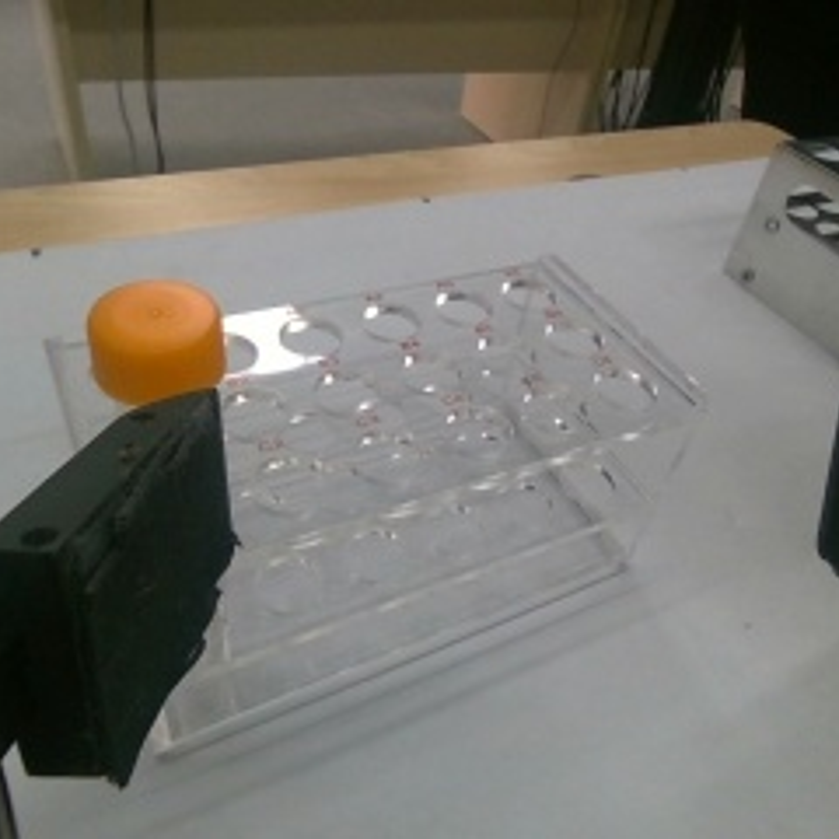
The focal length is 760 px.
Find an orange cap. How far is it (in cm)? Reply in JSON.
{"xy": [155, 340], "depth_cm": 11.6}
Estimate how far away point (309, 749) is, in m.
0.194
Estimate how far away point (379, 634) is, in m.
0.214
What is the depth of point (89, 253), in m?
0.341
